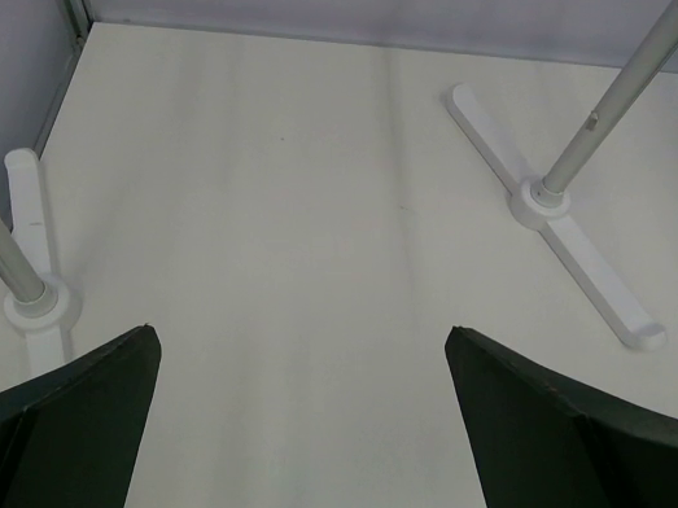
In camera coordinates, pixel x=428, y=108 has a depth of 0.65 meters.
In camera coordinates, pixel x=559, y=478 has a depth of 0.09 meters.
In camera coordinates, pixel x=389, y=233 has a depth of 0.54 meters.
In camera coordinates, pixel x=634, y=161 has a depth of 0.64 meters.
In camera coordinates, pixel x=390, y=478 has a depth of 0.41 meters.
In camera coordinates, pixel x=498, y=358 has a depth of 0.12 meters.
